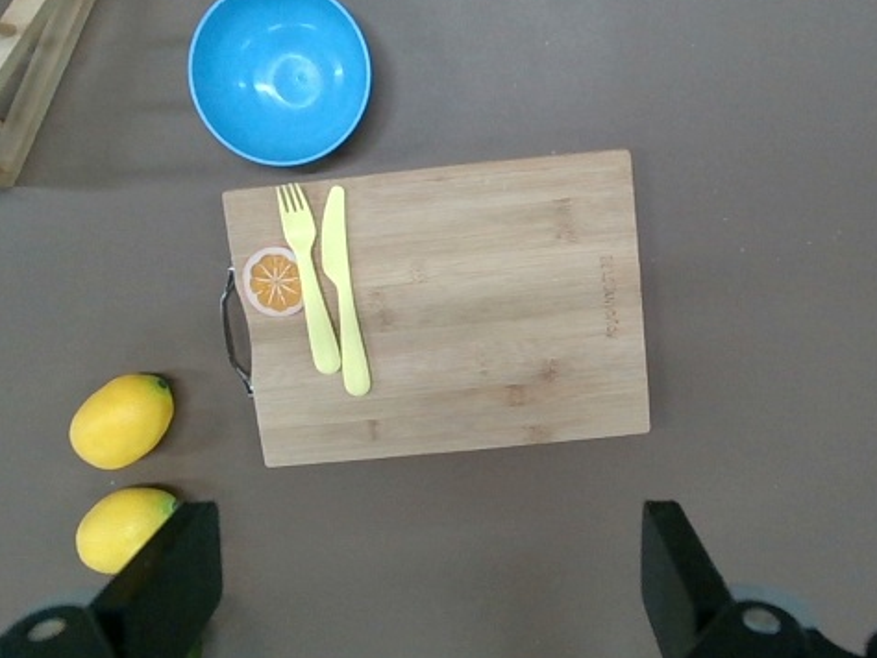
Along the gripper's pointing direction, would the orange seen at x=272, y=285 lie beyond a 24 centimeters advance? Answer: Yes.
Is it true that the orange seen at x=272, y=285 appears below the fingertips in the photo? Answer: No.
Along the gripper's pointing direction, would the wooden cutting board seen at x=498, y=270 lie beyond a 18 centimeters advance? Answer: Yes.
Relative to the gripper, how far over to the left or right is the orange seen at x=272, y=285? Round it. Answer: Around 16 centimeters to the left.
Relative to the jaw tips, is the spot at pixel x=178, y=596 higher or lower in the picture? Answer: In the picture, the spot at pixel x=178, y=596 appears lower than the jaw tips.
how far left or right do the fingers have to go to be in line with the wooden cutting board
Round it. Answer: Roughly 3 centimeters to the right for the wooden cutting board.
